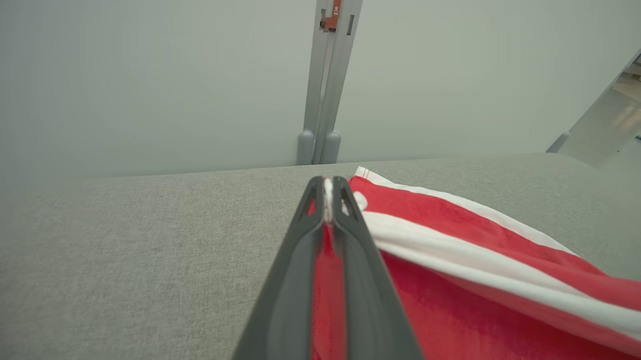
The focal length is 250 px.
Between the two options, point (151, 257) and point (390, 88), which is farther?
point (390, 88)

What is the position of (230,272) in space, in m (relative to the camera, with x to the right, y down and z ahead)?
(-0.074, 0.082, 0.198)

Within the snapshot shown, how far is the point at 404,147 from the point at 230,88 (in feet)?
1.60

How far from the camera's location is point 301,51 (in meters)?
0.47

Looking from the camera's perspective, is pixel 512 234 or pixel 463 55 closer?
pixel 512 234

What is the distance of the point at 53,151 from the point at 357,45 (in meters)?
0.66

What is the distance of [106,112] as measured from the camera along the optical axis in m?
0.46

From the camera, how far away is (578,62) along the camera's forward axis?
634 millimetres

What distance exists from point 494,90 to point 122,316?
0.82 m

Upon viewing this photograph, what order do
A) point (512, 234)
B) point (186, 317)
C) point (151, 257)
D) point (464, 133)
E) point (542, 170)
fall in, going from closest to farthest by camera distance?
1. point (186, 317)
2. point (151, 257)
3. point (512, 234)
4. point (542, 170)
5. point (464, 133)

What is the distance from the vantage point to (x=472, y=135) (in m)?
0.74

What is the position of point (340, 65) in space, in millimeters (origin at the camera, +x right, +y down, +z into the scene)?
(40, -220, 503)

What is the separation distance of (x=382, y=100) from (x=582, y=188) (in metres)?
0.40

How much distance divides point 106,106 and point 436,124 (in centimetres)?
75.9

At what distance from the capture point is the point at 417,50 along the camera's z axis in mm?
512

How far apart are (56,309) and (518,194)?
50.5 cm

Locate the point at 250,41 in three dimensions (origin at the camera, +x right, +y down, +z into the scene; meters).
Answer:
(-0.128, -0.236, 0.437)

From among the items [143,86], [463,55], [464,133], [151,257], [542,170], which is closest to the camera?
[151,257]

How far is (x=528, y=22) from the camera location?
522mm

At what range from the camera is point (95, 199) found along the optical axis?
9.34 inches

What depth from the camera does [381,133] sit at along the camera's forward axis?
651mm

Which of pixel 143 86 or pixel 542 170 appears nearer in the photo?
pixel 542 170

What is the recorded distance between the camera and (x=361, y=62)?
0.51 meters
